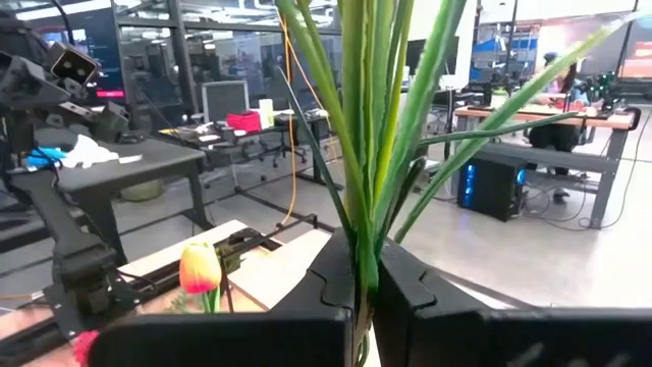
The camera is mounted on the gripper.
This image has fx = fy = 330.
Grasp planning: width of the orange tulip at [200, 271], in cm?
about 3.2 cm
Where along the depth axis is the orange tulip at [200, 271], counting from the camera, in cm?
about 28.0 cm
